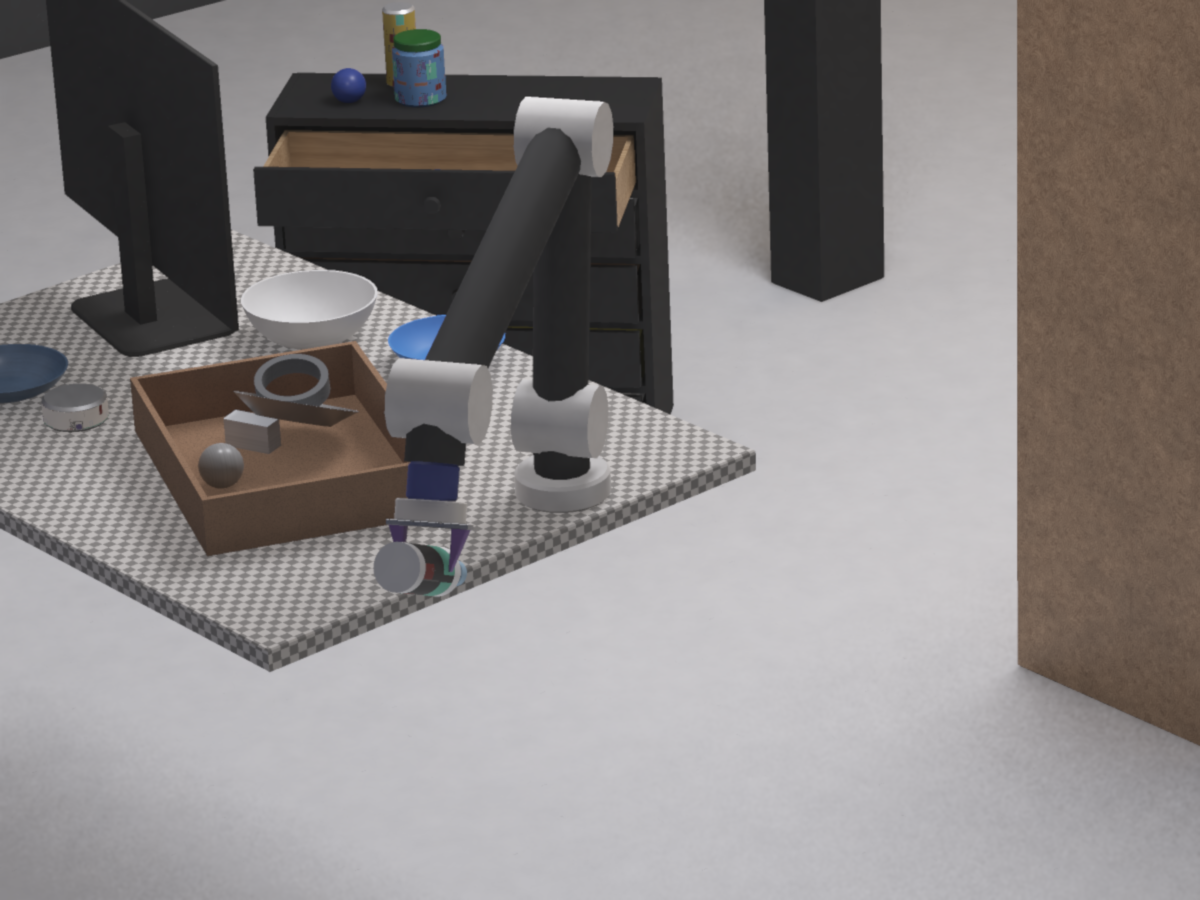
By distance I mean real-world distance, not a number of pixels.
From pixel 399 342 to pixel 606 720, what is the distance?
2.728 feet

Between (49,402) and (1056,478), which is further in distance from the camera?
(1056,478)

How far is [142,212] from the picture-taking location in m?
5.92

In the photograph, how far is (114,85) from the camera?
5.92 m

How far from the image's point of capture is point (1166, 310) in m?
6.06

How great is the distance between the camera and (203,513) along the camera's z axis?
17.406 feet

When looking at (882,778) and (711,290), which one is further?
(711,290)

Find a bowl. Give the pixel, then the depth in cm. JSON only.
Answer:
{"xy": [309, 307], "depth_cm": 598.4}

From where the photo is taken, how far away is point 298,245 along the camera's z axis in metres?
7.17

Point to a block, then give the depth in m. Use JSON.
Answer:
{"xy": [252, 432], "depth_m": 5.586}

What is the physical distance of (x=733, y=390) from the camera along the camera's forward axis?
7487 millimetres

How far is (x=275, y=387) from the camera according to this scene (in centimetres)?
570.7

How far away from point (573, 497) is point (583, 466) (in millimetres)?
46

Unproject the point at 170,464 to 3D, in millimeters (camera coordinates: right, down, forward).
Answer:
(-533, 18, 5466)

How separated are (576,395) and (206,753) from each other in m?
1.25

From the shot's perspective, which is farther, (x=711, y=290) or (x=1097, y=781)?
(x=711, y=290)

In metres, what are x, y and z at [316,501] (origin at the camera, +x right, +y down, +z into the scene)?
(-0.344, 0.062, 5.347)

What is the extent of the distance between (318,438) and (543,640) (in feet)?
3.66

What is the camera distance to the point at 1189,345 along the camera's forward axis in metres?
6.04
